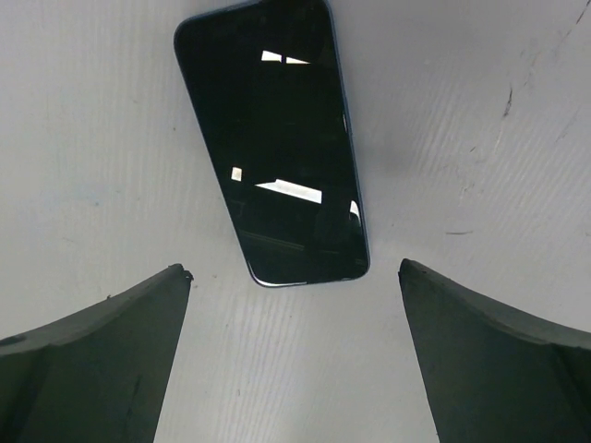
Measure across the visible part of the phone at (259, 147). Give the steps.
Real size: about 7.1 cm
Edge pixels: (210, 156), (350, 132)
Size in pixels = sqrt((350 - 210)^2 + (156 - 132)^2) = 142 px
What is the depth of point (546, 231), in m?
0.188
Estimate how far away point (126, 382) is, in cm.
9.5
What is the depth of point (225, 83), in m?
0.167
